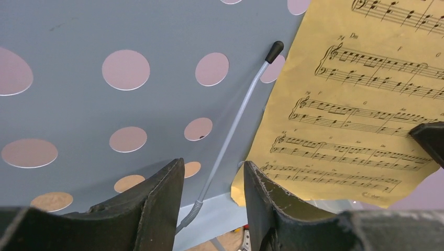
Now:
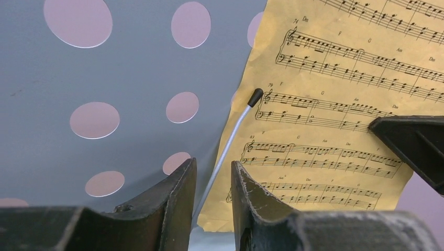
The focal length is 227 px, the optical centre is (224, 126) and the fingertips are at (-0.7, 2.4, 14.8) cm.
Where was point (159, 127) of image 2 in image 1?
[187, 89]
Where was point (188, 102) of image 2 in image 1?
[218, 64]
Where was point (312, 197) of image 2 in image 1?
[334, 180]
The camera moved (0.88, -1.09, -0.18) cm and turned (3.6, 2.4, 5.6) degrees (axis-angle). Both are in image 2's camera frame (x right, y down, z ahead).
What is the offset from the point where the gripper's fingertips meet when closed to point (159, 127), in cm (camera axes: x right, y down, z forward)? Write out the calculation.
In image 1: (187, 89)
Lens distortion: small
Without the rotation = (187, 89) rotated by (-3.6, -2.4, -5.6) degrees = (175, 107)
Shift in y = 107 - 127 = -20 px
Pixels from centre = 107 - 126 = -19 px
Depth = (focal length * move down - pixels from centre * move ahead) / shift = (227 * (-1.09) - (-19) * (-0.18)) / (-20) = (-247.43 - 3.42) / (-20) = -250.85 / (-20) = 12.5 cm
Right of the camera = (x - centre x) * depth / focal length = (159 - 224) * 12.5 / 227 = -3.6 cm
Down from the camera = (y - centre y) * depth / focal length = (127 - 126) * 12.5 / 227 = 0.1 cm
From the fingertips = (right, down, depth) - fingertips = (-3.6, 0.1, 12.5) - (-0.7, 2.4, 14.8) = (-2.9, -2.3, -2.3) cm
Is that point where the fingertips would close? no
